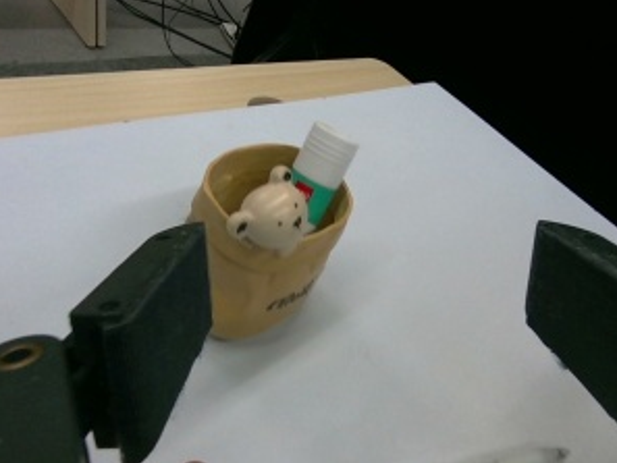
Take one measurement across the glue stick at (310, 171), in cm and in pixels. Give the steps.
Real span ~ 2.5 cm
Opposite edges: (293, 163), (340, 186)
Span in the image = sqrt((340 - 293)**2 + (186 - 163)**2) = 52 px
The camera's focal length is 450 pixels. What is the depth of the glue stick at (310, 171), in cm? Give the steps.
Depth = focal length * real span / span in the image = 450 * 2.5 / 52 = 21.6 cm
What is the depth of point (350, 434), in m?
0.228
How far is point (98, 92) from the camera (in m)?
0.382
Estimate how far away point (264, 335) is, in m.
0.251
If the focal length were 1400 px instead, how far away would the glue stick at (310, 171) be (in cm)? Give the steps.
Depth = focal length * real span / span in the image = 1400 * 2.5 / 52 = 67.3 cm
